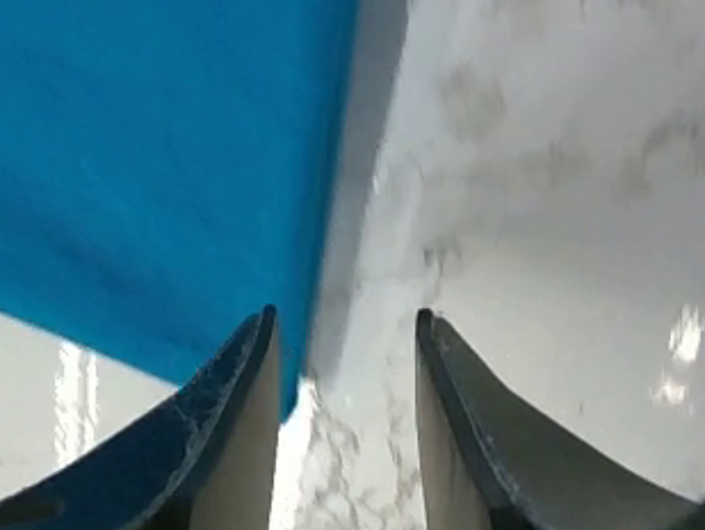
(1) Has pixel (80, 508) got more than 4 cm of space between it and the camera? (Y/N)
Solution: Y
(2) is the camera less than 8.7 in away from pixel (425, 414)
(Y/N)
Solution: Y
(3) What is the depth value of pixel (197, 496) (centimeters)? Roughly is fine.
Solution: Roughly 8 cm from the viewpoint.
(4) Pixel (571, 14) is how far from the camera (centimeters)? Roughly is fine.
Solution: Depth: 14 cm.
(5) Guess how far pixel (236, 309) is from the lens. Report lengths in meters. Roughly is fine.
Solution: About 0.19 m from the camera.
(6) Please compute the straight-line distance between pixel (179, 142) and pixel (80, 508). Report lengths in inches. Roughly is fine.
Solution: Around 4 in, point to point.
